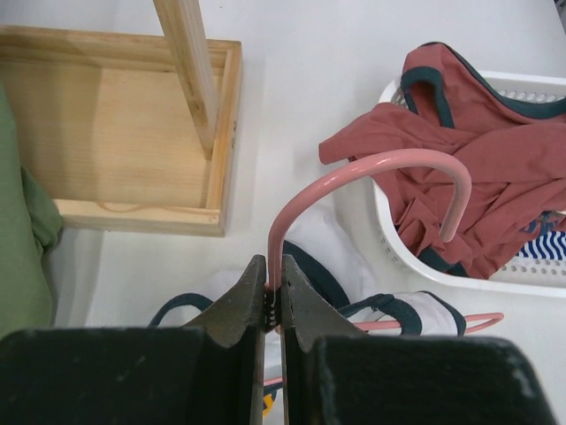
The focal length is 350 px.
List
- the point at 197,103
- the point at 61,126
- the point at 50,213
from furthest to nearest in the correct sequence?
the point at 61,126, the point at 50,213, the point at 197,103

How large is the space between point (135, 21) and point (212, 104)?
25.9cm

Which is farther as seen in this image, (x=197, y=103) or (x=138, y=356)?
(x=197, y=103)

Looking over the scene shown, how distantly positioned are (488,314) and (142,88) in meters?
0.501

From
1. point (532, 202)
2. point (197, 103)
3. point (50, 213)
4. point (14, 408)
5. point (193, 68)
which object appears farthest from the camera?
point (532, 202)

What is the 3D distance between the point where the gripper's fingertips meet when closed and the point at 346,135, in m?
0.228

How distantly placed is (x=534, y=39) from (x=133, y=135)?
59.8 cm

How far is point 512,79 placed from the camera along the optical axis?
38.0 centimetres

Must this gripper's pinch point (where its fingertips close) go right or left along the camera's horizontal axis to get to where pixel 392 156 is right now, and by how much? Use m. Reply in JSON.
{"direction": "right", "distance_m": 0.038}

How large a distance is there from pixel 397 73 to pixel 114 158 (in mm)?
395

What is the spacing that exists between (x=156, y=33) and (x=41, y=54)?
5.89 inches

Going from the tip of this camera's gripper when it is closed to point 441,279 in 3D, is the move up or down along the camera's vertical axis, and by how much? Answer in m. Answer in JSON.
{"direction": "down", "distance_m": 0.036}

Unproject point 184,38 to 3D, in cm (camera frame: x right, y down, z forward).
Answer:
(-7.0, -12.5, 24.3)

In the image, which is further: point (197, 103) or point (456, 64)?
point (456, 64)

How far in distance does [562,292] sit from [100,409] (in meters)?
0.386

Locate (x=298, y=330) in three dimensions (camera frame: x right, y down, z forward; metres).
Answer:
(0.003, 0.025, 0.074)

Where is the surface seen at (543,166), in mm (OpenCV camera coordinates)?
(273, -51, 358)

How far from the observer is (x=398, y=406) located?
30 mm

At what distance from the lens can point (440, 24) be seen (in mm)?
520

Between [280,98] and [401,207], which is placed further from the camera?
[280,98]

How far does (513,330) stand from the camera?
37.8 centimetres

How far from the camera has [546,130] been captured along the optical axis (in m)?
0.357

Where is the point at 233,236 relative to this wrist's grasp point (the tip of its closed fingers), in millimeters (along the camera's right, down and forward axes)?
(-52, 4, 249)

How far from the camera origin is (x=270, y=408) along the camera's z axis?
1.084 feet

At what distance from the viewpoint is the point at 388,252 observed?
37.6 cm

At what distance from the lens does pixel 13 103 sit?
0.436m

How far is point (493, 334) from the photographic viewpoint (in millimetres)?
376
